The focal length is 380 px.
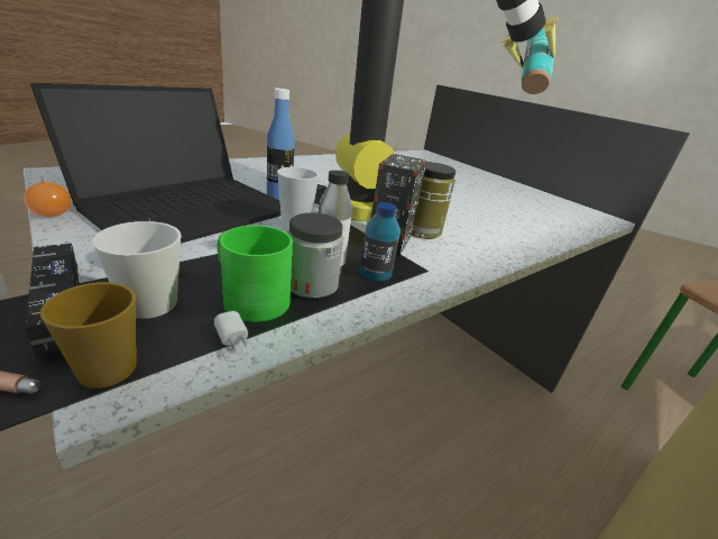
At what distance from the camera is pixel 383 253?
59.5cm

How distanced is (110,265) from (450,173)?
22.65 inches

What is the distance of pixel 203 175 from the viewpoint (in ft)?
2.884

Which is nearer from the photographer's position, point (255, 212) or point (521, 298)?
point (255, 212)

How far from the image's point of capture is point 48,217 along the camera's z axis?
66.9cm

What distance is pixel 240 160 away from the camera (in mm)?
1131

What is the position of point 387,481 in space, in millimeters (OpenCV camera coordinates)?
(77, 567, 1027)

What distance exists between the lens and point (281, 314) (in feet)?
1.671

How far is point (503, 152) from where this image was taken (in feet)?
4.412

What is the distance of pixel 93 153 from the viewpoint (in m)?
0.714

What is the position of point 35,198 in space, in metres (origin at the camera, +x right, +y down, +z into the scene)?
(-0.535, -0.118, 0.633)

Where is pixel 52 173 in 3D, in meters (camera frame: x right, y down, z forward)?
(-0.680, -0.213, 0.849)

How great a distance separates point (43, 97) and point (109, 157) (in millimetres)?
129

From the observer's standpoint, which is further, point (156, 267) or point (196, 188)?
point (196, 188)

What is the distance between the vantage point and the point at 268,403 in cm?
119.7

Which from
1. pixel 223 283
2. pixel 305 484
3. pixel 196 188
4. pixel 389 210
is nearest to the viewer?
pixel 223 283

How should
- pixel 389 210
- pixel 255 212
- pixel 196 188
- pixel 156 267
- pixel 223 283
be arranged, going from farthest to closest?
pixel 196 188 → pixel 255 212 → pixel 389 210 → pixel 223 283 → pixel 156 267

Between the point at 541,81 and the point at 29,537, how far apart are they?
4.867ft

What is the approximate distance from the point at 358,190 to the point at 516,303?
0.896 m

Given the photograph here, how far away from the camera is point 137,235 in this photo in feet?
1.592

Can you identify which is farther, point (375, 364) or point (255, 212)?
point (375, 364)

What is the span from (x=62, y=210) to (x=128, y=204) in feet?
0.333

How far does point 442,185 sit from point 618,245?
28.37 inches
